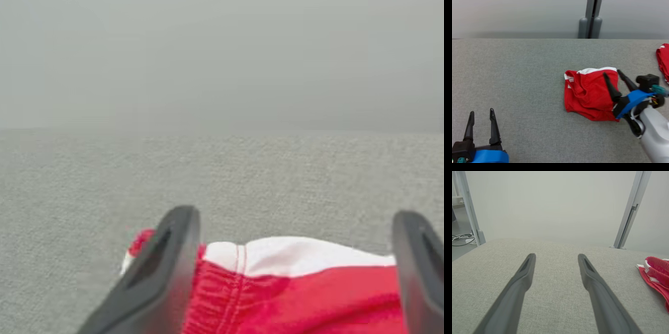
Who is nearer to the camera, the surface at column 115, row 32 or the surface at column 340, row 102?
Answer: surface at column 340, row 102
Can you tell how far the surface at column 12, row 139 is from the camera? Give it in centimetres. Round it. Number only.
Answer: 53
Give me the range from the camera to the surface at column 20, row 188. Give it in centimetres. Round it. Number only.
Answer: 41
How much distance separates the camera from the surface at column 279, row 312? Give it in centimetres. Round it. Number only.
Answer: 17
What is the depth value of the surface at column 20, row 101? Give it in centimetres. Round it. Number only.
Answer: 101
